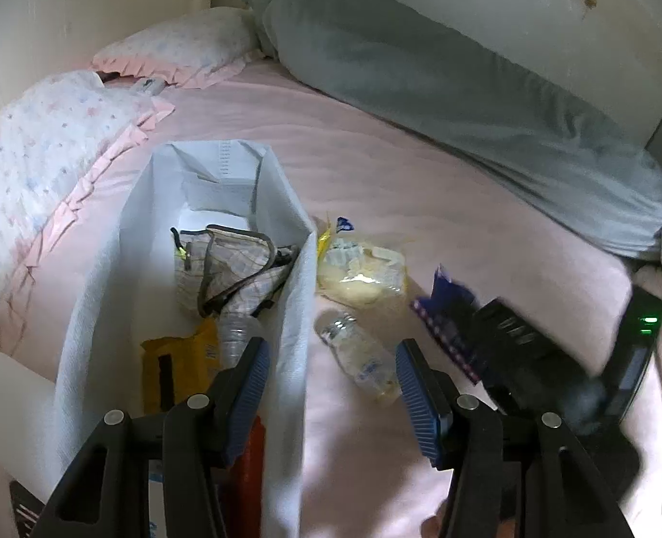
Report the point-to-point distance between the yellow packet seen at (x=182, y=360) and the pale yellow snack pack seen at (x=365, y=273). Report lengths in inches. Digits only.
Answer: 6.1
distance from camera to the yellow packet seen at (x=182, y=360) in inches? Digits only.
Answer: 6.5
i need the depth for the pale yellow snack pack seen at (x=365, y=273)
Report lengths in inches. Digits only.
Answer: 9.6
Which has the larger distance to the camera, the long grey pillow seen at (x=447, y=75) or the surface at (x=339, y=250)?
Answer: long grey pillow seen at (x=447, y=75)
For this image, determine the depth of the white bag seen at (x=295, y=307). Report lengths in inches. Digits only.
Answer: 6.0
camera to the surface at (x=581, y=229) longer than camera to the plaid pouch seen at (x=225, y=268)? True or false?
Answer: True
What's the distance from my viewpoint to the surface at (x=356, y=324) in inches? Digits only.
Answer: 9.2
How much distance separates the camera from the pink sheet seen at (x=422, y=172) in inches? Digits only.
Answer: 16.8
